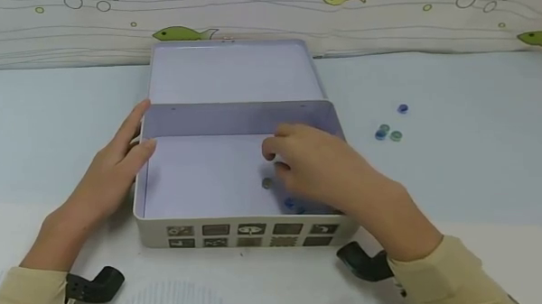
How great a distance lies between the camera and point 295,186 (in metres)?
0.466

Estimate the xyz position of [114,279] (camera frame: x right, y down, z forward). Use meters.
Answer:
(-0.158, 0.145, 0.429)

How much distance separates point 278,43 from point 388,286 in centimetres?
40.7

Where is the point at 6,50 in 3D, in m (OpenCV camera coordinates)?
(-0.418, -0.176, 0.595)

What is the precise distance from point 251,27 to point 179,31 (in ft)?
0.376

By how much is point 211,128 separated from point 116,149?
14.0 centimetres

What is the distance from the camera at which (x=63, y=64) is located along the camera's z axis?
64.9cm

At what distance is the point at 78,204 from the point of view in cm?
41.9

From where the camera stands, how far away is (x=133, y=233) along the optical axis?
488 mm

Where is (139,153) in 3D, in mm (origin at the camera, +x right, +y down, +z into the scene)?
(-145, 3, 455)

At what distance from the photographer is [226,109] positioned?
55.9 centimetres

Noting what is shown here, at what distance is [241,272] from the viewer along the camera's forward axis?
0.486 m

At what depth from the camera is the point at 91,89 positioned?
641 millimetres

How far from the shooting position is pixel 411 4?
2.242 feet

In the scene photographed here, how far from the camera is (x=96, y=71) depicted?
0.670 metres
